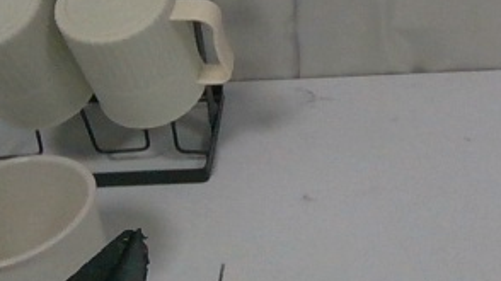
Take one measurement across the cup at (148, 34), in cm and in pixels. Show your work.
True size ~ 9.6 cm
Opposite edges: (82, 71), (209, 1)
Size in the image = sqrt((209 - 82)**2 + (71 - 1)**2) = 145 px
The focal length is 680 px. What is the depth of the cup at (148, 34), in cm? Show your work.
Depth = focal length * true size / size in the image = 680 * 9.6 / 145 = 45.0 cm
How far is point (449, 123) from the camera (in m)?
0.594
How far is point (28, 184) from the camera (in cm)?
41.1
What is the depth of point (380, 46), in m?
0.641
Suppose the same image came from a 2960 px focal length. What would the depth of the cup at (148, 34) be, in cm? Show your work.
Depth = focal length * true size / size in the image = 2960 * 9.6 / 145 = 196.0 cm
